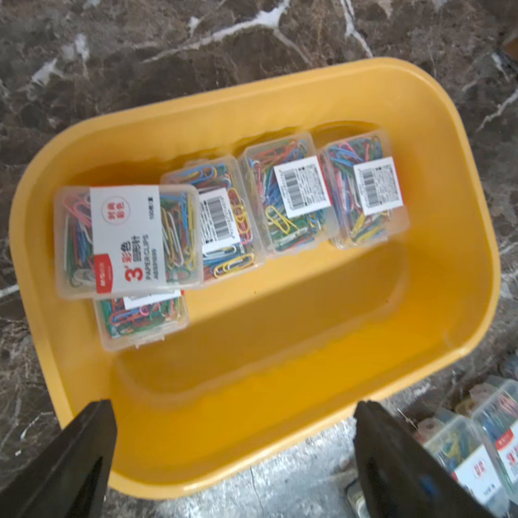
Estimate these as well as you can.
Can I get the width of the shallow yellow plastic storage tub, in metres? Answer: roughly 0.162 metres
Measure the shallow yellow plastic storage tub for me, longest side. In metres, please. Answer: roughly 0.244 metres
